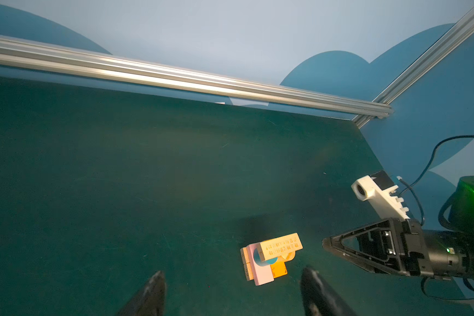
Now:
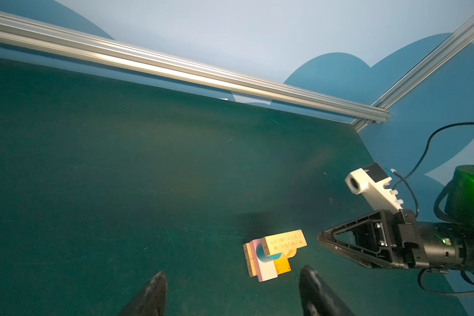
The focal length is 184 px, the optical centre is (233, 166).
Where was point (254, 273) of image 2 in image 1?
[251, 277]
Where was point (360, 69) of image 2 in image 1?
[358, 66]
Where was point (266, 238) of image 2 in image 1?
[262, 244]
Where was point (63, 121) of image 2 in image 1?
[65, 135]
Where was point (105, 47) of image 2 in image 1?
[102, 62]
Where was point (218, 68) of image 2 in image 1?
[213, 74]
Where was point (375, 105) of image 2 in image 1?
[376, 100]
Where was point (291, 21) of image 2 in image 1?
[283, 23]
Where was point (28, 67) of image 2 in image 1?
[31, 85]
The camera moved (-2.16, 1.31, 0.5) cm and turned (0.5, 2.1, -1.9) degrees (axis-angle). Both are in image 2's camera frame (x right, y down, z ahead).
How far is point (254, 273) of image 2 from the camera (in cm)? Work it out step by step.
Same point in image 1: (251, 277)
Lens distortion: small, but non-square pixels can throw off triangulation
Depth ≈ 30.2 cm
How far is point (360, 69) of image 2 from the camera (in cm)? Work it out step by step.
Same point in image 1: (358, 66)
Lens distortion: small, but non-square pixels can throw off triangulation
Depth ≈ 53.9 cm
